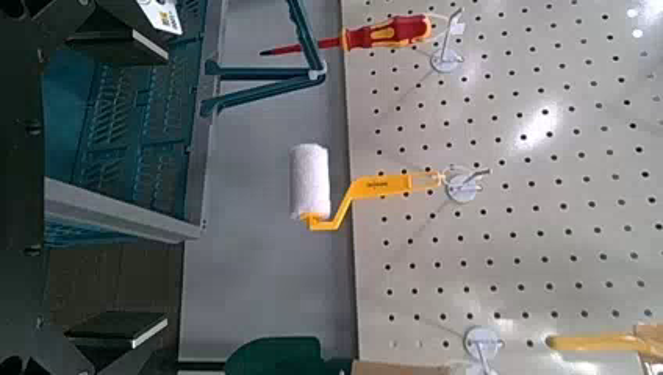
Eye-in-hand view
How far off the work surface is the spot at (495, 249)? 2.9 cm
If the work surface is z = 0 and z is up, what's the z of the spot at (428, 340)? 3.0 cm
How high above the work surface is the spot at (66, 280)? 16.5 cm
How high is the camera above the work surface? 44.9 cm
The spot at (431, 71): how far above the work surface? 3.0 cm
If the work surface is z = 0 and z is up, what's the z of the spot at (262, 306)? 0.0 cm
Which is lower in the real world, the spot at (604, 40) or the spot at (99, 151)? The spot at (604, 40)
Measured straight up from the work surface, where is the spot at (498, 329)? 2.9 cm
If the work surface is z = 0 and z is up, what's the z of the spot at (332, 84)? 0.0 cm
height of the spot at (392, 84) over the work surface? 3.0 cm
